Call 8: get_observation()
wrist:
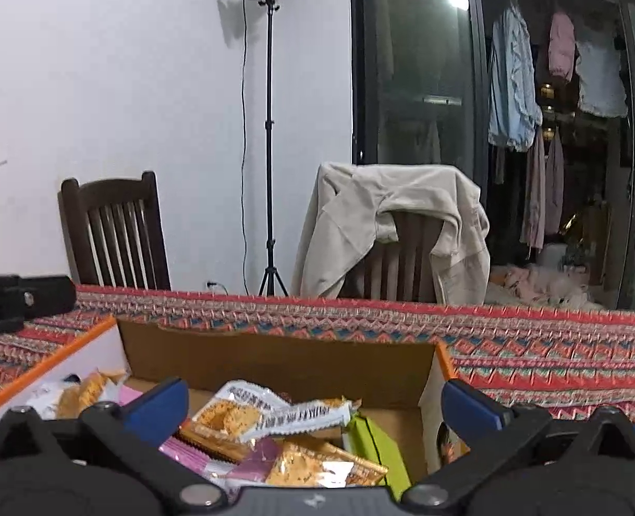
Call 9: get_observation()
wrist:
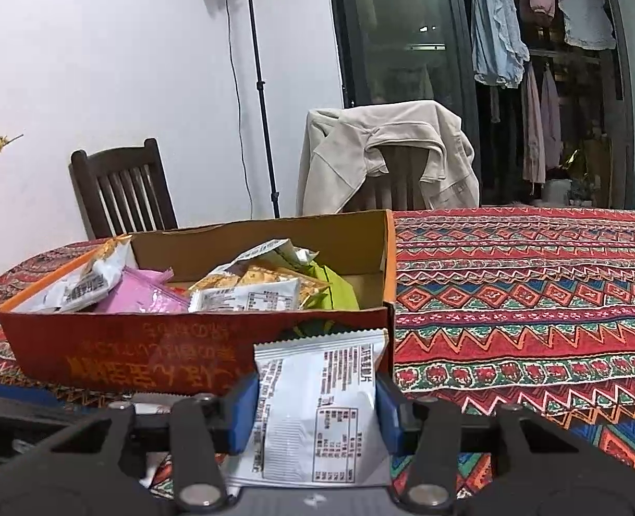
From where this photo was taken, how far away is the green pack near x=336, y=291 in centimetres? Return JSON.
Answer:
{"estimate_cm": 30.1}
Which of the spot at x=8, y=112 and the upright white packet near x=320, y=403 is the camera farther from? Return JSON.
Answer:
{"estimate": "spot at x=8, y=112"}
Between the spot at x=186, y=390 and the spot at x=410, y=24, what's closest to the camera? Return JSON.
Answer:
{"estimate": "spot at x=186, y=390"}
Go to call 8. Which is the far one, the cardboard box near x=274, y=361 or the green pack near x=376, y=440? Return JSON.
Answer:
{"estimate": "cardboard box"}
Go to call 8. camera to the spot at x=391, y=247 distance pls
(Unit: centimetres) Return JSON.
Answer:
{"estimate_cm": 114.7}
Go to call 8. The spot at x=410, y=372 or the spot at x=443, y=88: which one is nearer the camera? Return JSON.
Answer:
{"estimate": "spot at x=410, y=372"}
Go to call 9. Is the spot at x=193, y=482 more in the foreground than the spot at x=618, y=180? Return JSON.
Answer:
{"estimate": true}
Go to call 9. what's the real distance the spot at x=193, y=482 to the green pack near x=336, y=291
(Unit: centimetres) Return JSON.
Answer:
{"estimate_cm": 24.8}
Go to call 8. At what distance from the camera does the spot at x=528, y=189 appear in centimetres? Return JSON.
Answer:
{"estimate_cm": 275.0}
